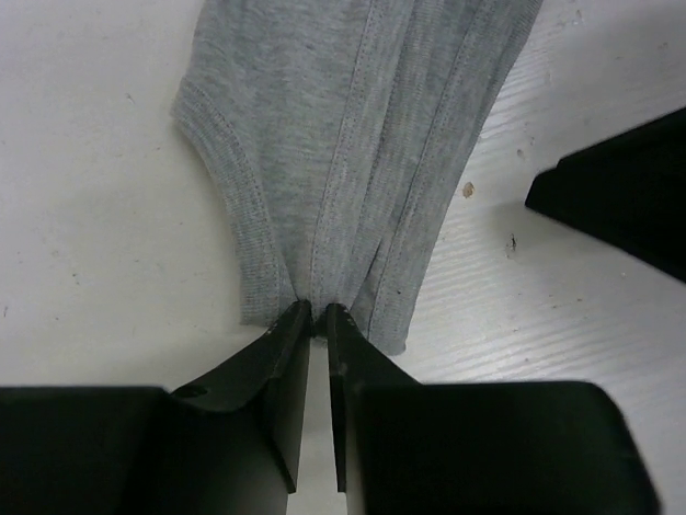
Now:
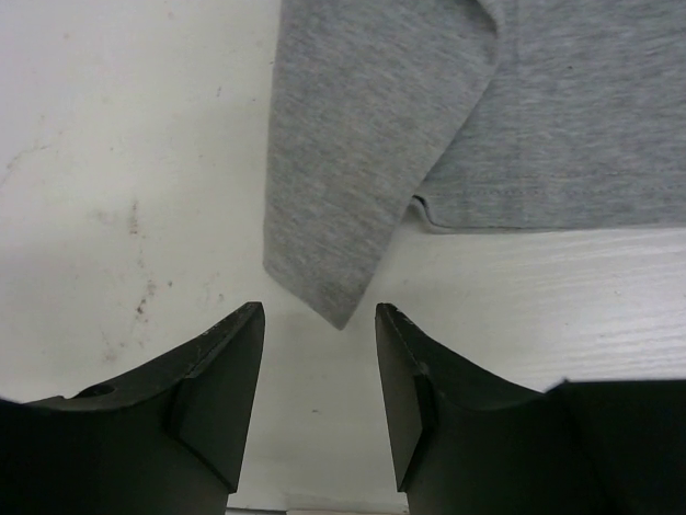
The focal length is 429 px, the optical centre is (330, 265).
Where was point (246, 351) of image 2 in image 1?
on the gripper
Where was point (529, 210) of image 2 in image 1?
hidden
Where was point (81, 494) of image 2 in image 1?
on the gripper
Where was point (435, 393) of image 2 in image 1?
on the gripper
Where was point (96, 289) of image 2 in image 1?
out of view
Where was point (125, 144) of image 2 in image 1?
out of view
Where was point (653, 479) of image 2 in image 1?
on the gripper
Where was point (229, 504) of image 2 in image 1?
on the gripper
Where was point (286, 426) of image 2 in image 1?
out of view
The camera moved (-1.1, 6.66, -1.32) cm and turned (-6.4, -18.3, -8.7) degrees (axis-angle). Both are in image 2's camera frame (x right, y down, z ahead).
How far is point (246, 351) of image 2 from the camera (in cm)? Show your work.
Same point in image 1: it moves with the camera, so can't triangulate
Estimated depth ≈ 12.3 cm
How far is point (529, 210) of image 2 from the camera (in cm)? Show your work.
Same point in image 1: hidden, so can't triangulate
Estimated depth ≈ 16.6 cm
